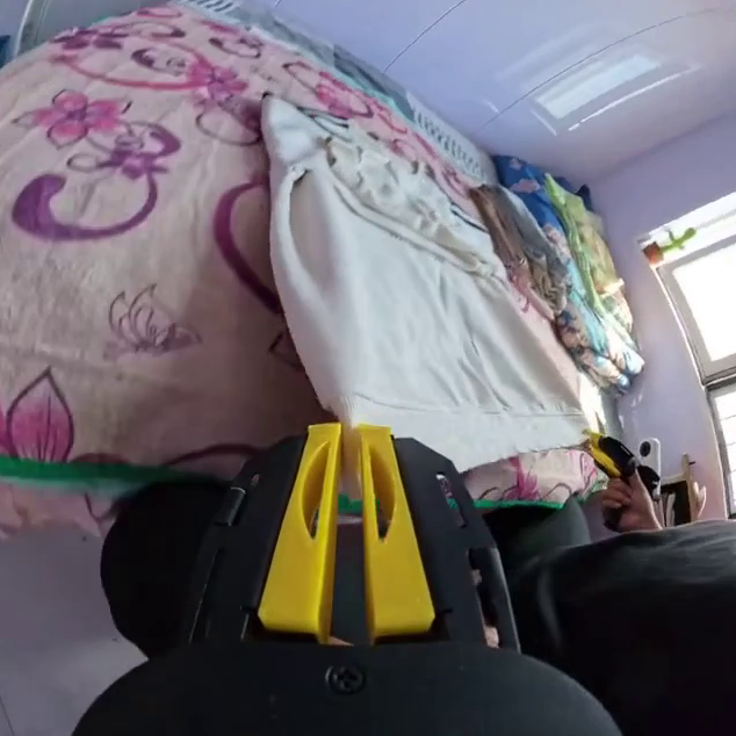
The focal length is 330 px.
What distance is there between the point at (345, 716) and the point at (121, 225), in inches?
It's about 12.2 in.
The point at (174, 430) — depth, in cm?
The depth is 19.7 cm.
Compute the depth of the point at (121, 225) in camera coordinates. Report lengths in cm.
20.5 cm from the camera.
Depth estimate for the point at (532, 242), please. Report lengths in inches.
The depth is 32.9 in.
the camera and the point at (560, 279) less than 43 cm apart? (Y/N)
N.
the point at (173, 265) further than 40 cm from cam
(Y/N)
N.
